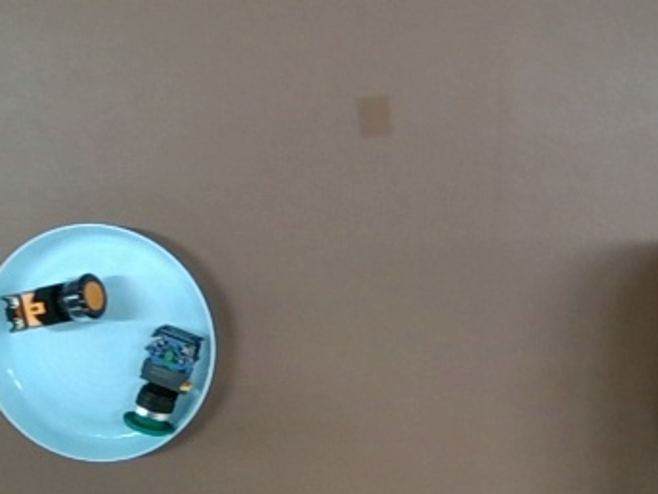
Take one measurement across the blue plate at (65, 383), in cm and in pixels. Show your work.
Real size: about 18.4 cm
Edge pixels: (96, 224), (96, 460)
Size in pixels = 460 - 224 = 236 px
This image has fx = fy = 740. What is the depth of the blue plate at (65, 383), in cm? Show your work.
Distance = focal length * real size / size in pixels = 740 * 18.4 / 236 = 57.7 cm
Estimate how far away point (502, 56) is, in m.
0.551
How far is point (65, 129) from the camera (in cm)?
57.0
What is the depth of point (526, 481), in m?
0.584
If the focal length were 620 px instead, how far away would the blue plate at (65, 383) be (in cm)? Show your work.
Distance = focal length * real size / size in pixels = 620 * 18.4 / 236 = 48.3 cm
